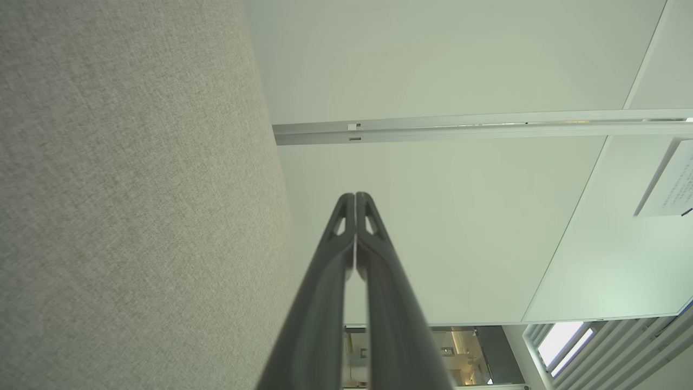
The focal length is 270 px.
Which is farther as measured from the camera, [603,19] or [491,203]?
[491,203]

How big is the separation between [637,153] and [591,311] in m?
0.720

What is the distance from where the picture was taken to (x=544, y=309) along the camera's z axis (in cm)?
104.2

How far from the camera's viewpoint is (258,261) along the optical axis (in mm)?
333

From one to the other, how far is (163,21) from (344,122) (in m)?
0.563

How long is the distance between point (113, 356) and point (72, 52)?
0.562 feet

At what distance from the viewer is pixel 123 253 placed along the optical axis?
0.508ft

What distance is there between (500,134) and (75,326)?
805 millimetres

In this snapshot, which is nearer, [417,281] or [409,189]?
[409,189]

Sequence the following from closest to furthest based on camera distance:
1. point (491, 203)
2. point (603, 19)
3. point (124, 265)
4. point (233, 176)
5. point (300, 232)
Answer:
point (124, 265) < point (233, 176) < point (603, 19) < point (491, 203) < point (300, 232)

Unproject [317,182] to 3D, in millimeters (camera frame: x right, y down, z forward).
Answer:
(-95, -10, 853)

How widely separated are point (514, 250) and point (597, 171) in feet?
1.150

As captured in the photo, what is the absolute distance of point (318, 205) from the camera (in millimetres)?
899

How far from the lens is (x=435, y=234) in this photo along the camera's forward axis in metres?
0.907

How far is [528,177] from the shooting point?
0.763 m

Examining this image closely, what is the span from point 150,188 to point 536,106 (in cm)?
79.8

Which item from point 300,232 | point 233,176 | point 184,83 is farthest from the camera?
point 300,232

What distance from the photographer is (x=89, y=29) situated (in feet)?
0.436

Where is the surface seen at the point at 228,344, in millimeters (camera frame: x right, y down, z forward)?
(-120, 162, 260)

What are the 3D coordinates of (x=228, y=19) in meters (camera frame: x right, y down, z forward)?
(-0.129, -0.181, 0.282)

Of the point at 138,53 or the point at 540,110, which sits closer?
the point at 138,53

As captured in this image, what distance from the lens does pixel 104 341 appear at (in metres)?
0.141

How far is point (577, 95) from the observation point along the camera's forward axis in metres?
0.625
